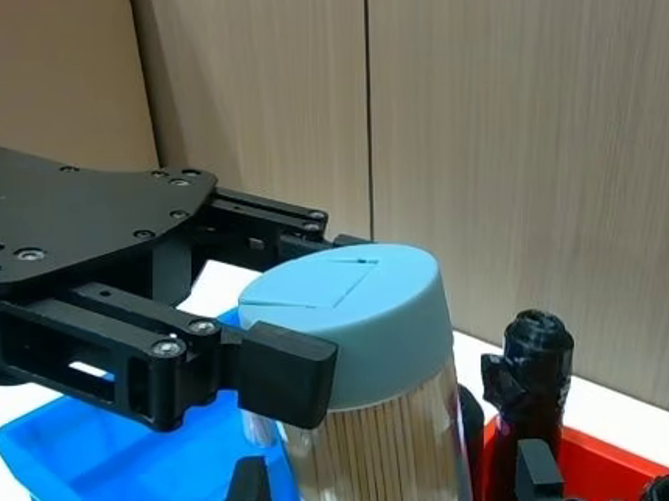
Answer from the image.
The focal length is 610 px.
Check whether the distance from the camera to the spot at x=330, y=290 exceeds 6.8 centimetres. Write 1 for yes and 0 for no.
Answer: 1
